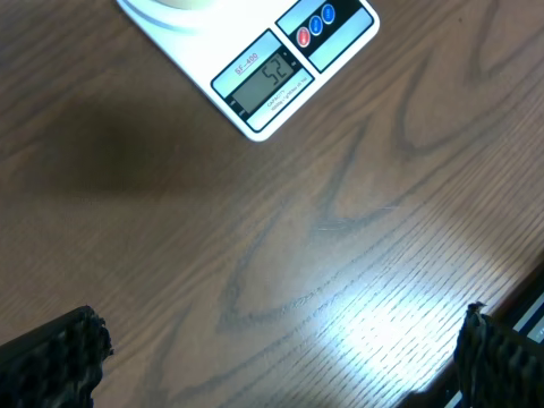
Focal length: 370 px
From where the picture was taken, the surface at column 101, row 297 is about 30.3 cm away.
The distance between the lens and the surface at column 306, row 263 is 31.0 cm.
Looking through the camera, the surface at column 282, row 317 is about 30.7 cm away.
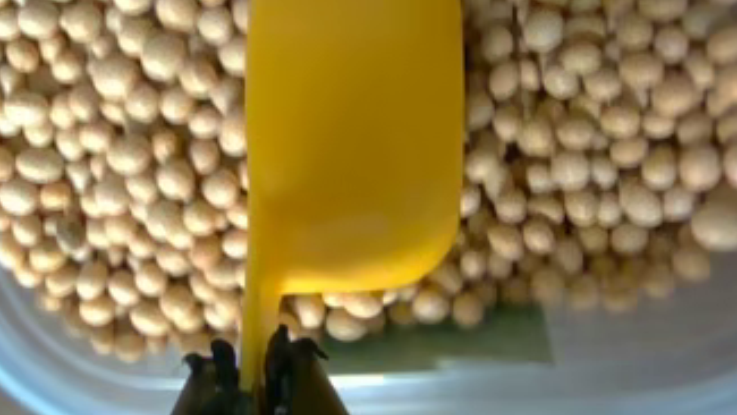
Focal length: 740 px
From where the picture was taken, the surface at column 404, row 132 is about 10.5 cm away.
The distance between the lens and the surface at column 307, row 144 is 10.0 cm.
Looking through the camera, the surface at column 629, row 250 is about 14.2 cm away.
